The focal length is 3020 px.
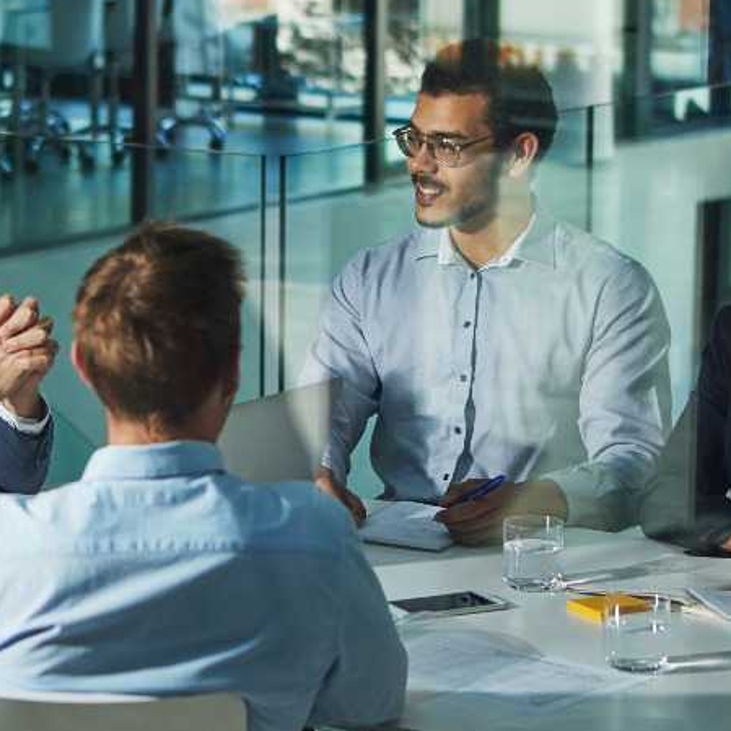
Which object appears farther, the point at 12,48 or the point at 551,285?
the point at 12,48

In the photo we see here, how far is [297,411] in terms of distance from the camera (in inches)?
160

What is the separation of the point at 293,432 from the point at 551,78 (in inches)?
363

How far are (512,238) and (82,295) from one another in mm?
2804

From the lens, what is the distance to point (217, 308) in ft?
9.58

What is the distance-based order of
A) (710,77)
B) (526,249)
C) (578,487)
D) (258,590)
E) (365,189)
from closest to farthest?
(258,590) < (578,487) < (526,249) < (365,189) < (710,77)

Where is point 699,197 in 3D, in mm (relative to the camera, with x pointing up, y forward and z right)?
(534, 9639, 1064)

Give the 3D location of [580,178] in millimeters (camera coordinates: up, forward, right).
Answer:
(508, 8205, 583)

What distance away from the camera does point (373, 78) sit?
44.1 feet

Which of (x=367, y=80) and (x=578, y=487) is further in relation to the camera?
(x=367, y=80)

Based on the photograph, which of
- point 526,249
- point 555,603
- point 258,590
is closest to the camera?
point 258,590

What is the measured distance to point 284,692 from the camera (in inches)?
112

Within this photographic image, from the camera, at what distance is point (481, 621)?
12.0 feet

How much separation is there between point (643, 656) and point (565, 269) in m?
2.30

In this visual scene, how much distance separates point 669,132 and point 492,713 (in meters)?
6.86

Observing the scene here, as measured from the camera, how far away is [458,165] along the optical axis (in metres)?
5.67

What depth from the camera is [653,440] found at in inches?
205

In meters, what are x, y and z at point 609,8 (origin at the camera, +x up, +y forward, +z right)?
(1.54, 13.03, 1.05)

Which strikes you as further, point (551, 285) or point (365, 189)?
point (365, 189)

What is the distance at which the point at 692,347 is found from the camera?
734cm

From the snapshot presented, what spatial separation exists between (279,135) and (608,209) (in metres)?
4.93

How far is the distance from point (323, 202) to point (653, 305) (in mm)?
2309

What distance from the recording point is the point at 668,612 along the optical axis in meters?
3.51
